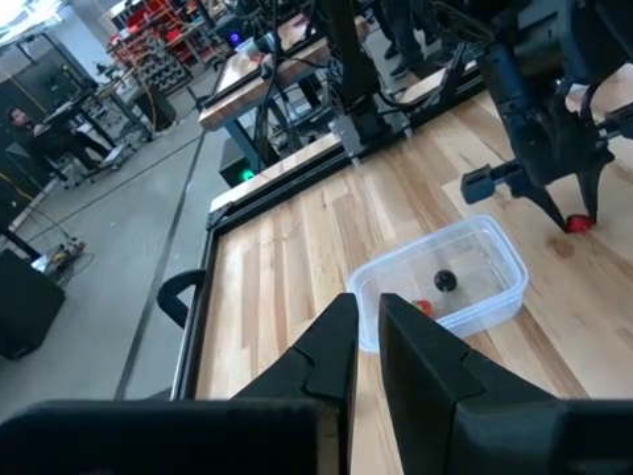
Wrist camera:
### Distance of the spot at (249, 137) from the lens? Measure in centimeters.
194.7 centimeters.

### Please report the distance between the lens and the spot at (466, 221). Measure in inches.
18.5 inches.

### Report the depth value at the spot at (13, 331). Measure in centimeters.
307.2 centimeters.

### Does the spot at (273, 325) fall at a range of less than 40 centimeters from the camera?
No.

